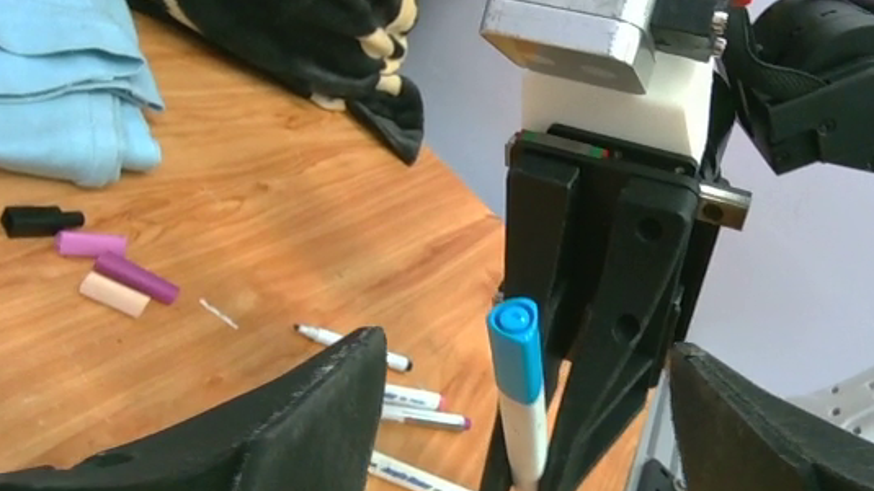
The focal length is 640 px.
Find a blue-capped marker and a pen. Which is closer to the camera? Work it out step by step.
Blue-capped marker: at (512, 322), depth ≈ 14.6 cm
Pen: at (384, 467), depth ≈ 36.9 cm
Depths: 14.6 < 36.9
Closer: blue-capped marker
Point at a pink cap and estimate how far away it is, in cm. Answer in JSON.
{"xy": [72, 243], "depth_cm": 32.6}
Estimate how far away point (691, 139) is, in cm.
19.1
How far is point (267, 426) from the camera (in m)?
0.088
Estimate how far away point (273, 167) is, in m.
0.497
